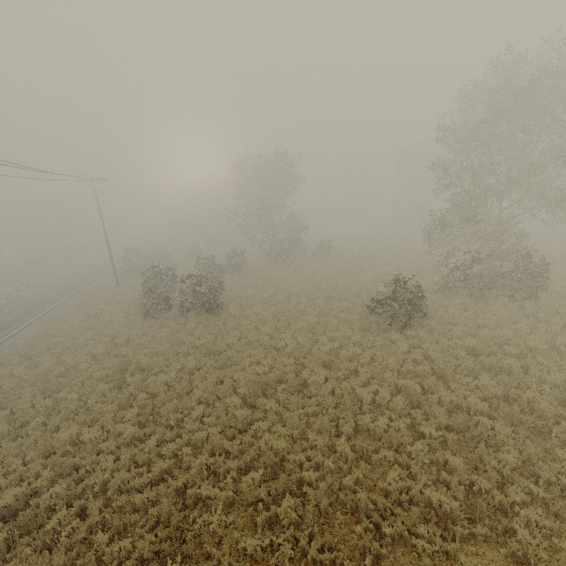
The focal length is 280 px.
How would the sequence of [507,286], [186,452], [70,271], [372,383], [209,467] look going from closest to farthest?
[209,467] → [186,452] → [372,383] → [507,286] → [70,271]

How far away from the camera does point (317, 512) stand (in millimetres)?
6531

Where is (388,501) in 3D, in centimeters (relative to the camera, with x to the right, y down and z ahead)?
(251, 521, 673)

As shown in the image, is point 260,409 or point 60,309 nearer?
point 260,409

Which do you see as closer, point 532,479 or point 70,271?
point 532,479

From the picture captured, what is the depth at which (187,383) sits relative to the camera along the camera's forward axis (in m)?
12.4

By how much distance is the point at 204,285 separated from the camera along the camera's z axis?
19.6 meters

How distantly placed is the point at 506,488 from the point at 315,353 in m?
7.95

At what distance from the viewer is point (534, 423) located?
7.98 m

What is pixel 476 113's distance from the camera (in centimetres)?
2030

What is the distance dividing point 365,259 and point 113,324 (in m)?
24.2

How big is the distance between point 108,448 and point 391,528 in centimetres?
857

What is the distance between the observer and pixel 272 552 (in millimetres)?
6152

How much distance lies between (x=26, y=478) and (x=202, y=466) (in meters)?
5.71

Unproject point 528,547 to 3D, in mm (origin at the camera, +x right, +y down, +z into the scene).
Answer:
(4939, 5330, 5695)

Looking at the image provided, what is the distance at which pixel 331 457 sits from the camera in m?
8.02

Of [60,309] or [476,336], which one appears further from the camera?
[60,309]

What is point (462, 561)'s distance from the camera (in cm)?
542

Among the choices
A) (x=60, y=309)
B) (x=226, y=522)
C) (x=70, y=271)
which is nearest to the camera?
(x=226, y=522)

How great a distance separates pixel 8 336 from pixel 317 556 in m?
25.8

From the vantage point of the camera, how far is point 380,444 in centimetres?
825
